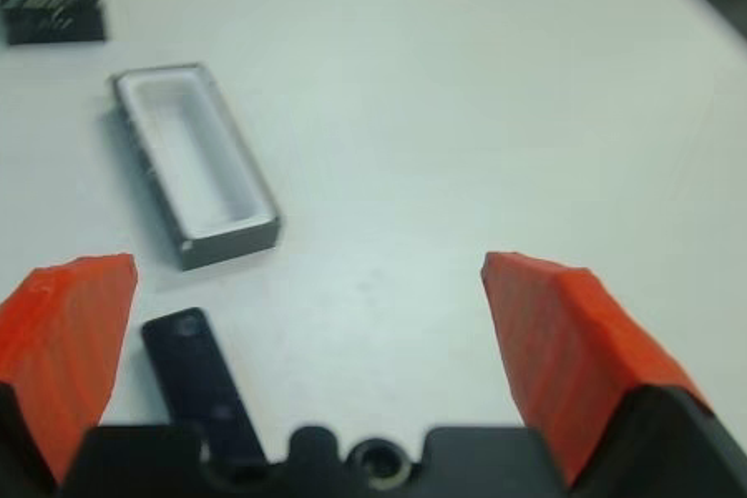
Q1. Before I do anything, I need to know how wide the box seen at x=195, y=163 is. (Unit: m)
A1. 0.048 metres.

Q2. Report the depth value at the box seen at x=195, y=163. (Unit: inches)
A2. 9.6 inches.

